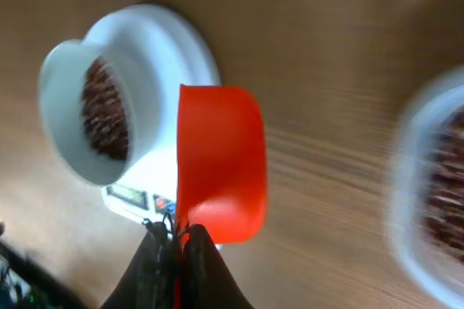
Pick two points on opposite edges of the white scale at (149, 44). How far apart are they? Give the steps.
Physical span ≈ 16.0 cm
Edges: (91, 182), (156, 6)
Span in pixels = √((156 − 91)² + (182 − 6)²) = 188 px
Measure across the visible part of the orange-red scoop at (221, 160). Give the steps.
Physical span ≈ 4.7 cm
Edges: (221, 86), (221, 242)
Span in pixels = 242 − 86 = 156 px
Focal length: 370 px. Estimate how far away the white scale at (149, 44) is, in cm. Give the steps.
Distance from the camera = focal length × physical span ÷ span in pixels = 370 × 16.0 ÷ 188 = 31.5 cm
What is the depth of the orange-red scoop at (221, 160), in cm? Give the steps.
Distance from the camera = focal length × physical span ÷ span in pixels = 370 × 4.7 ÷ 156 = 11.1 cm
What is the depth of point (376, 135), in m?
0.241
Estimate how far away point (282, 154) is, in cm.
28.7
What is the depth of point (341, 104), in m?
0.251
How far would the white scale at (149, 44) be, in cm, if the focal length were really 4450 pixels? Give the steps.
Distance from the camera = focal length × physical span ÷ span in pixels = 4450 × 16.0 ÷ 188 = 378.7 cm
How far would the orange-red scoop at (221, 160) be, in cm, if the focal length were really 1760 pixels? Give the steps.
Distance from the camera = focal length × physical span ÷ span in pixels = 1760 × 4.7 ÷ 156 = 53.0 cm
